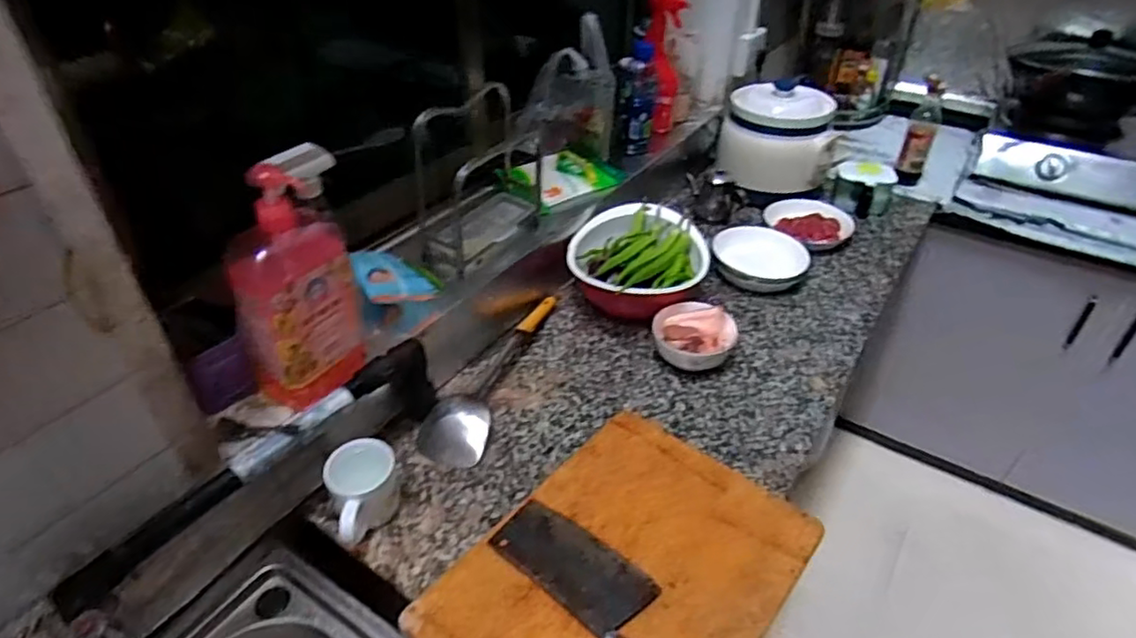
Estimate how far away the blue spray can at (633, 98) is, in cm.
126.6
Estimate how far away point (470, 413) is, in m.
0.950
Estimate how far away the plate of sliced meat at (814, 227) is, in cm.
130.0
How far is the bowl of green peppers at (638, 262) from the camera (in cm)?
110.7
